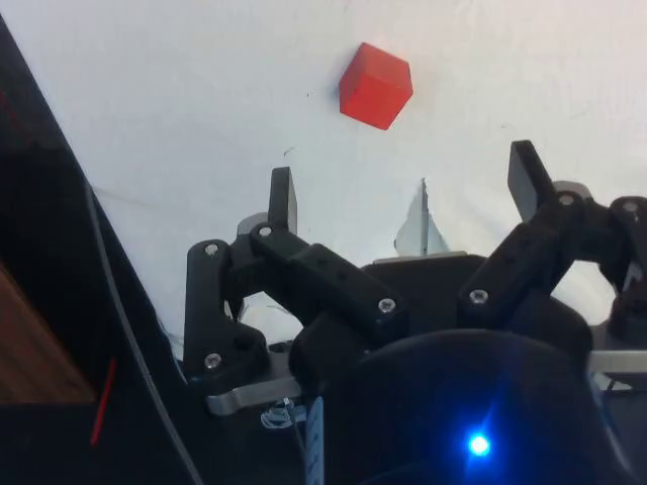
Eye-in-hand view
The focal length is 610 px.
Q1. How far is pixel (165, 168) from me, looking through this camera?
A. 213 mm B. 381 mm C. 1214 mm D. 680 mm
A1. D

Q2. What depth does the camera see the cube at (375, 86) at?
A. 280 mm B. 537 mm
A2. B

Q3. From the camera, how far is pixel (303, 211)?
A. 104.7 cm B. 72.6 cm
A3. B

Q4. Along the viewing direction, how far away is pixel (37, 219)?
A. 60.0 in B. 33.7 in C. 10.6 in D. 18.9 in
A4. A

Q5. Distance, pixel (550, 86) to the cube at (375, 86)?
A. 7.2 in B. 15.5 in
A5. A

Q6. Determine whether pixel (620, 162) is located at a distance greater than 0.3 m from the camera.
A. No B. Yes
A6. B

